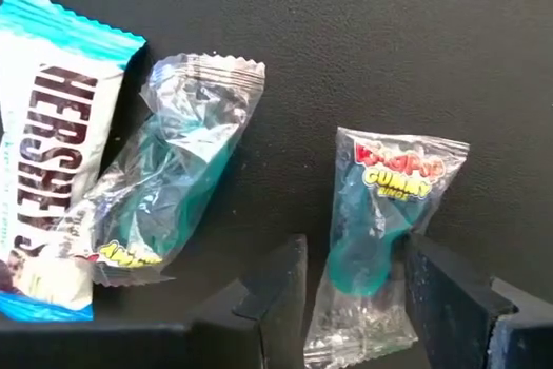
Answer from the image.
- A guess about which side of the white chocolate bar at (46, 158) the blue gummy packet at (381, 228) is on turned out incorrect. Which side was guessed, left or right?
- left
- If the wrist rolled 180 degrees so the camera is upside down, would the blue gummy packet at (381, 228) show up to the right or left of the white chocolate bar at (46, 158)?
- left
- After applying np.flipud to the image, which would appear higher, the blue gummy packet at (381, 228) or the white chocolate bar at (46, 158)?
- the blue gummy packet
